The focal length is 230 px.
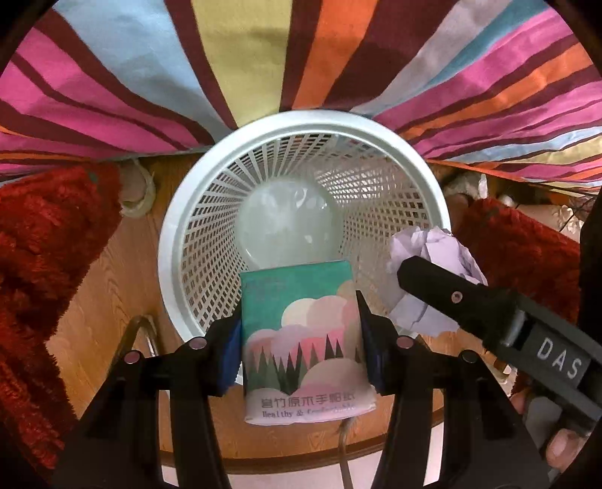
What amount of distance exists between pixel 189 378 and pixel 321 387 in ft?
0.164

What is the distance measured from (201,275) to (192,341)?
0.136 meters

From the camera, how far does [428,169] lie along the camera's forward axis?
0.161m

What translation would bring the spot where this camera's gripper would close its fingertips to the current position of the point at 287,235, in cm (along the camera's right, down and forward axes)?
(-2.2, -4.9, 25.4)

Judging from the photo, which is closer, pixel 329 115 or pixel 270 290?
pixel 270 290

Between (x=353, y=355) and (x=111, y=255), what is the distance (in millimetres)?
463

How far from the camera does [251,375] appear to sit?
3.26 inches

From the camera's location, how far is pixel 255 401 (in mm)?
76

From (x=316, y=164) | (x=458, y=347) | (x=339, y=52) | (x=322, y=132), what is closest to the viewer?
(x=339, y=52)

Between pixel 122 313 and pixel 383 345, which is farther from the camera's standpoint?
pixel 122 313

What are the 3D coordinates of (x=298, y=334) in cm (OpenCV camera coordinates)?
(-0.1, 3.7, 9.0)

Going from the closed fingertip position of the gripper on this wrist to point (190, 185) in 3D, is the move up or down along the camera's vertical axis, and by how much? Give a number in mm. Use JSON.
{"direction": "up", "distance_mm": 73}

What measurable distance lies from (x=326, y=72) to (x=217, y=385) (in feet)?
0.433

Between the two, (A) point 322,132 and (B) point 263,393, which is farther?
(A) point 322,132

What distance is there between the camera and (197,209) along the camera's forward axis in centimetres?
16.0

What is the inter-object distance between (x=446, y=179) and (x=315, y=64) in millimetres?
462

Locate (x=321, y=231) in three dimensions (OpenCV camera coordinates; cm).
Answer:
(3.5, -2.1, 39.2)

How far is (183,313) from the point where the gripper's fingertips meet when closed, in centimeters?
9.7

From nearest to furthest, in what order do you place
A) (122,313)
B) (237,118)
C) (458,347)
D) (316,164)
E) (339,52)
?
(339,52), (237,118), (316,164), (122,313), (458,347)

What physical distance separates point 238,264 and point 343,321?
0.264 m

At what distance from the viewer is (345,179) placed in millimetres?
273

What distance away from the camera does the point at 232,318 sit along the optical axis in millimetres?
96

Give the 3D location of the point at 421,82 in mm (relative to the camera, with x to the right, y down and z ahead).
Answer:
(55, -74, 75)

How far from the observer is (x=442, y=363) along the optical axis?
63 mm

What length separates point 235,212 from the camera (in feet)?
1.072

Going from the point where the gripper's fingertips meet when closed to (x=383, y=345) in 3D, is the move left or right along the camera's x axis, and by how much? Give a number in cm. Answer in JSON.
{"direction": "right", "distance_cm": 3.1}

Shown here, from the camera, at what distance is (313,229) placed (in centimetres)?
38.9
